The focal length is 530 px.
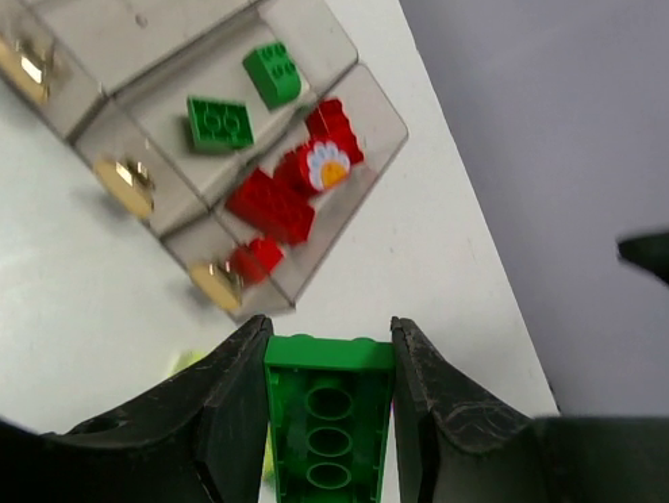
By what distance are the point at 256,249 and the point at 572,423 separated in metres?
0.340

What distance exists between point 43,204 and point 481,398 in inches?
11.76

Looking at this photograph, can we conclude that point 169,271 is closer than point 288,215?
Yes

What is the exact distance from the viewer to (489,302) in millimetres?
615

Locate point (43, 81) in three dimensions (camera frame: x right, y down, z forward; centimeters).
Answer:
(-15.3, -8.9, 28.5)

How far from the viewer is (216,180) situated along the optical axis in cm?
39.4

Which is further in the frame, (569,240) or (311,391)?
(569,240)

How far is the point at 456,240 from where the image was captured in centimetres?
59.8

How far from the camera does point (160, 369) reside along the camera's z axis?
33.2 centimetres

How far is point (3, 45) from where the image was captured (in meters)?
0.278

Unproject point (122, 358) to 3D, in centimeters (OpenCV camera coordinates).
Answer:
(-12.6, 6.4, 31.8)

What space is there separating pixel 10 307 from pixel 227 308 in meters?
0.118

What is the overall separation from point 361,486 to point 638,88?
1.882 feet

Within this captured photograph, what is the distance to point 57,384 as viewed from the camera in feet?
0.953

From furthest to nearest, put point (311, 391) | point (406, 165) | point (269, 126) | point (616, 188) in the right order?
1. point (616, 188)
2. point (406, 165)
3. point (269, 126)
4. point (311, 391)

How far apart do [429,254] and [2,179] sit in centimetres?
38.5

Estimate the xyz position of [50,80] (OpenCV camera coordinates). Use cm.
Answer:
(-15.2, -9.1, 29.0)

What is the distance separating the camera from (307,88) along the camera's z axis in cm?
48.8

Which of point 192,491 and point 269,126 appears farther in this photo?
point 269,126

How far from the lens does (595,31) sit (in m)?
0.571

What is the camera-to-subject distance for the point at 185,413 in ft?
0.265

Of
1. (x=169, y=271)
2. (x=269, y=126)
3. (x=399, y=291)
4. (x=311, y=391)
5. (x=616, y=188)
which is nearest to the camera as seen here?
(x=311, y=391)

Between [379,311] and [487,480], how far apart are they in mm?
436
